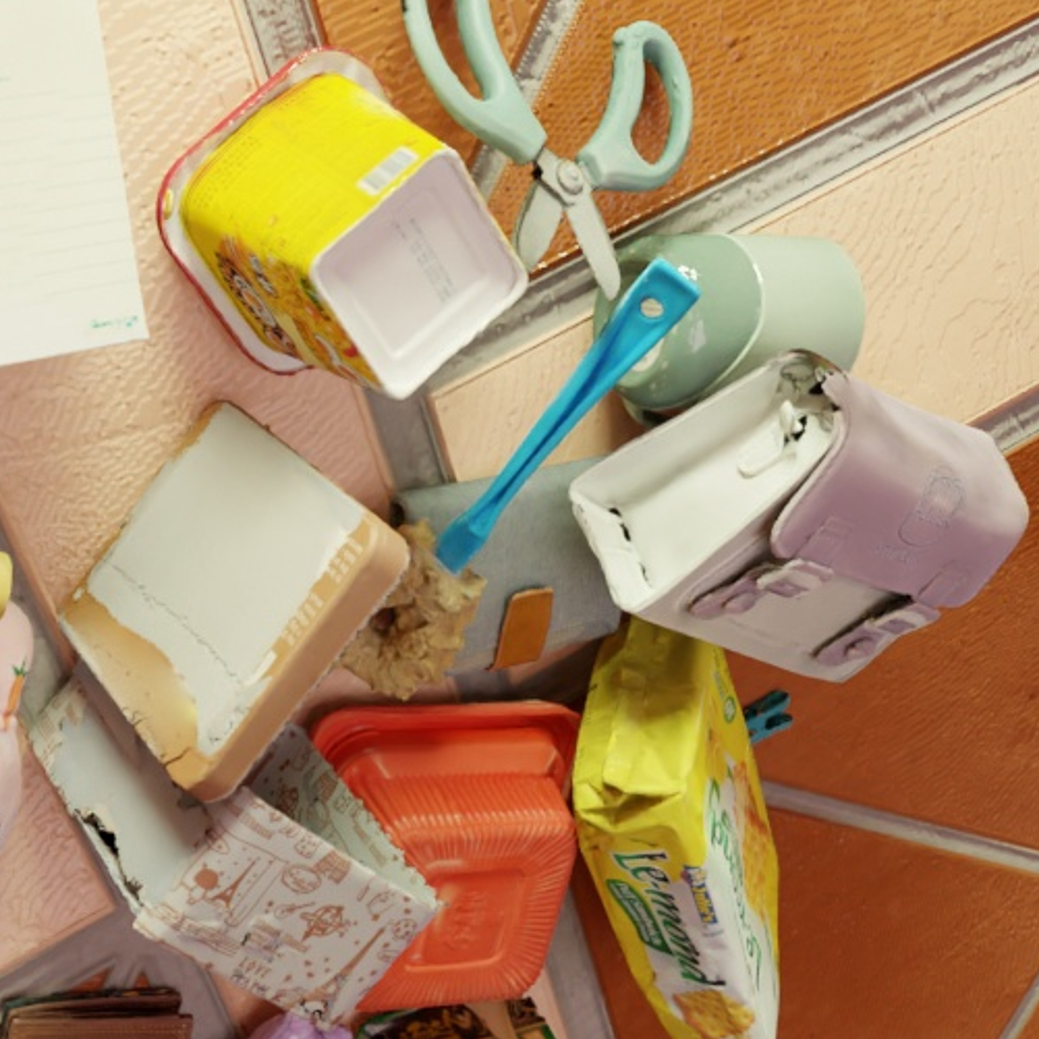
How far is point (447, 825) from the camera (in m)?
0.957
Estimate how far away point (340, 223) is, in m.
0.726
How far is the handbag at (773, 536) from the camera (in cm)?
93.1
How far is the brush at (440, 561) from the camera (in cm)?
86.9
